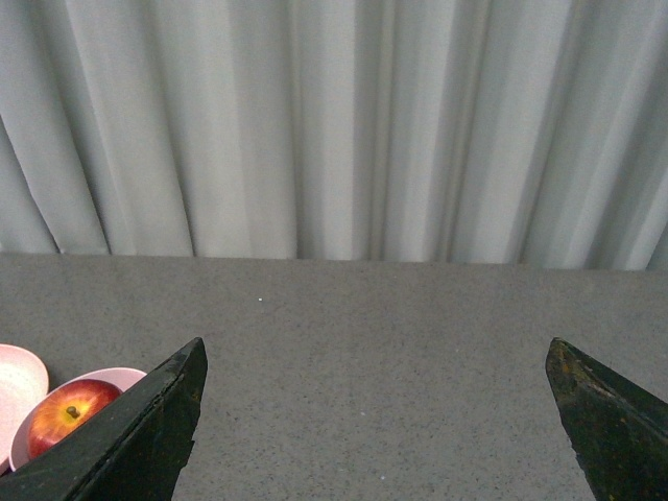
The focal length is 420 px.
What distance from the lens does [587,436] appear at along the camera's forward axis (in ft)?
0.281

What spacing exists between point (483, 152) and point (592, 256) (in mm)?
294

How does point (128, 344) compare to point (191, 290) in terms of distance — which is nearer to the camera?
point (128, 344)

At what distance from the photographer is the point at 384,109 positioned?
0.615 m

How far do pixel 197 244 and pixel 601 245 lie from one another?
0.707 meters

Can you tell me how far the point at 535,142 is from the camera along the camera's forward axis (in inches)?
23.77

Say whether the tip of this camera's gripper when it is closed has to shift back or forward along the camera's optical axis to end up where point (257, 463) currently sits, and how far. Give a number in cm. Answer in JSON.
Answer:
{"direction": "forward", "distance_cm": 28.7}

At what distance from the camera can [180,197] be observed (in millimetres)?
653

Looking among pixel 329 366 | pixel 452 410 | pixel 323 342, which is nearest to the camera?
pixel 452 410

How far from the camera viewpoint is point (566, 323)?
1.875ft

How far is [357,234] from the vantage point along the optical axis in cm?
69.5

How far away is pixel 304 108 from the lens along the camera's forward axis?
23.73 inches

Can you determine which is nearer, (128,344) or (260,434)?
(260,434)

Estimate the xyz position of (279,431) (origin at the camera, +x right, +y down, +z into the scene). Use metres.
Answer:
(-0.056, 0.178, 0.418)

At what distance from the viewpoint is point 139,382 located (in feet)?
0.266

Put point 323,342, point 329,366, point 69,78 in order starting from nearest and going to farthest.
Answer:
point 329,366, point 323,342, point 69,78

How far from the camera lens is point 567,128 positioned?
24.78 inches

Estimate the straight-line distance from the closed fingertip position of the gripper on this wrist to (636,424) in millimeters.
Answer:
54

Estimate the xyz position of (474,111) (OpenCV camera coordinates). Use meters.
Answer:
(0.210, -0.217, 0.622)

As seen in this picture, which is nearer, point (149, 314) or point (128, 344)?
point (128, 344)

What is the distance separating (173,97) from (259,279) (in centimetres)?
29.2

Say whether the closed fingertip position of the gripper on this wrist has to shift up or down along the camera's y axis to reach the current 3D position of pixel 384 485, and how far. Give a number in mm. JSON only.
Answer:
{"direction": "down", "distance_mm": 184}

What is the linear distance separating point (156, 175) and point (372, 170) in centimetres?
32.8

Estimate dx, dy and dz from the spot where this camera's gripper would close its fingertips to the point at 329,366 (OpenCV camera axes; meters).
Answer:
(-0.014, 0.110, 0.394)

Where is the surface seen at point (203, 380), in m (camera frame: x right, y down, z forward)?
(-0.031, 0.030, 0.098)

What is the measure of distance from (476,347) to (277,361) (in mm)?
250

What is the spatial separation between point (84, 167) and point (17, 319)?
9.47 inches
